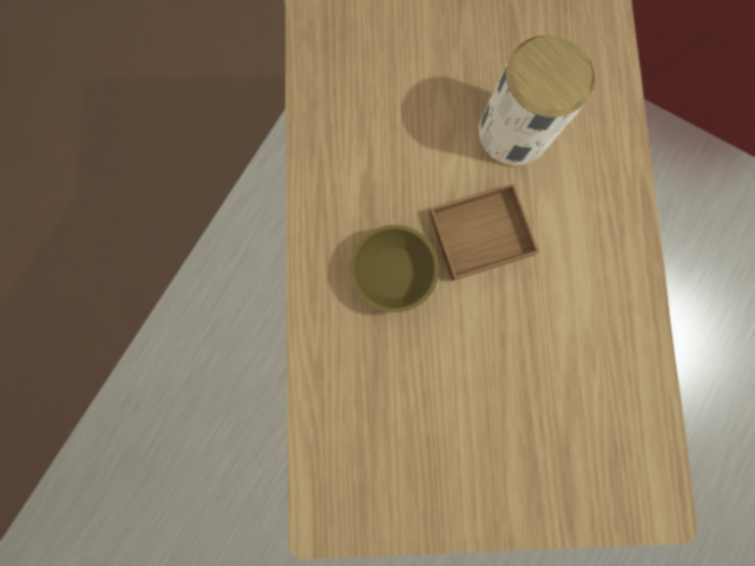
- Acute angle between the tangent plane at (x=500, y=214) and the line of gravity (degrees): 90 degrees
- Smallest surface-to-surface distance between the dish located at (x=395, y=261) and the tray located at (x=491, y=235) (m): 0.013 m
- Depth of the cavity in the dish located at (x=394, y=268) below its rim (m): 0.025 m
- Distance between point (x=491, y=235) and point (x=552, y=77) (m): 0.154 m
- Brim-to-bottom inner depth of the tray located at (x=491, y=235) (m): 0.014 m
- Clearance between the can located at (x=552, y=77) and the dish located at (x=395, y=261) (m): 0.116 m
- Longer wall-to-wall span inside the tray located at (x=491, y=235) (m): 0.083 m
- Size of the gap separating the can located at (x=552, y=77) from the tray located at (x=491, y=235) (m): 0.024 m
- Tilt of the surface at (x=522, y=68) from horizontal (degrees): 0 degrees
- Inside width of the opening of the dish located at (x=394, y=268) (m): 0.076 m
